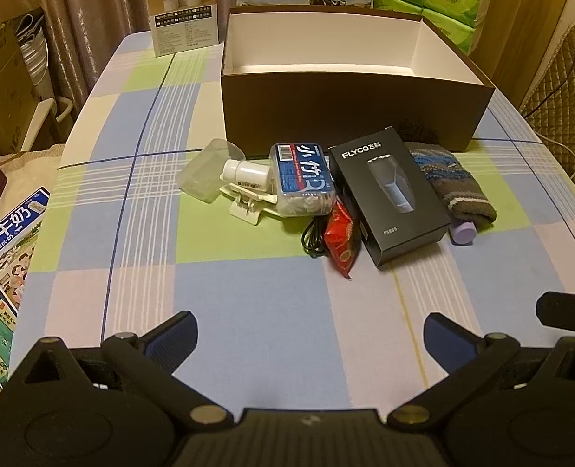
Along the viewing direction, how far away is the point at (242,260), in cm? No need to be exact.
34 centimetres
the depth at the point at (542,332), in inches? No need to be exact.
11 inches
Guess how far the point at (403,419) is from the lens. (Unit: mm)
57 millimetres
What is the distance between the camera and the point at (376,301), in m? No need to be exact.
0.31 metres
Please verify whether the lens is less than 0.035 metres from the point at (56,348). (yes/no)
no
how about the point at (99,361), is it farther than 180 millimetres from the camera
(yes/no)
no
